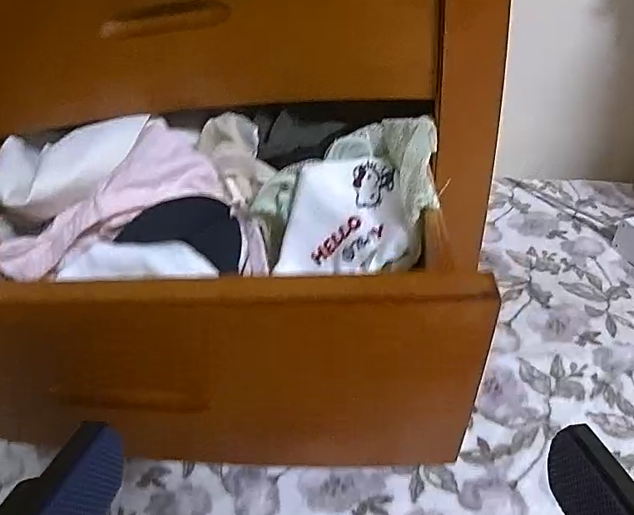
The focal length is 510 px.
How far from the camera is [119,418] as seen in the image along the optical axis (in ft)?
0.909

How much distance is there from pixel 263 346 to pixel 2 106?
0.327 meters

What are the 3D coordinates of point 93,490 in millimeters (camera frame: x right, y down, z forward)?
(-50, 51, 97)

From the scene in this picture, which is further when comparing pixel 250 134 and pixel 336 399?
pixel 250 134

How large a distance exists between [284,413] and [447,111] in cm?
23.5

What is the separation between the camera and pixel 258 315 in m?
0.215

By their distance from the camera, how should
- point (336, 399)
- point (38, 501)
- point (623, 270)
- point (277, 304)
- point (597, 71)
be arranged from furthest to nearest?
point (597, 71) > point (623, 270) > point (336, 399) > point (277, 304) > point (38, 501)

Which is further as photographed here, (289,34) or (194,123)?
(194,123)

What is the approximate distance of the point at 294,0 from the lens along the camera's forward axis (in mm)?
312

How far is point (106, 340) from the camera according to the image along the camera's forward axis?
0.232 m

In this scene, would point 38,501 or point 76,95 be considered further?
point 76,95

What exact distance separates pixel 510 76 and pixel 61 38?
1.940 ft

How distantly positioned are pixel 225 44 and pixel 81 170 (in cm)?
13.4

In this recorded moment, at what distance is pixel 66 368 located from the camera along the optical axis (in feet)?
0.816

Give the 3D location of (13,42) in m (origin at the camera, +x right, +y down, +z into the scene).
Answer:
(-0.240, -0.171, 0.327)

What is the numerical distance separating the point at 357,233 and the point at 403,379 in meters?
0.106

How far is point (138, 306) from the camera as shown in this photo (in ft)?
0.707

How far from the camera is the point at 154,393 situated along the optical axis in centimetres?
25.7

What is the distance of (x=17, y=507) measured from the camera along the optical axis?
0.250 ft

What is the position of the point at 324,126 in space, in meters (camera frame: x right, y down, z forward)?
(0.005, -0.102, 0.387)

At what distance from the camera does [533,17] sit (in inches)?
24.19

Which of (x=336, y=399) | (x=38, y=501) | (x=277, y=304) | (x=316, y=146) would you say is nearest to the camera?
(x=38, y=501)

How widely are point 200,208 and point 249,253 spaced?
0.136ft
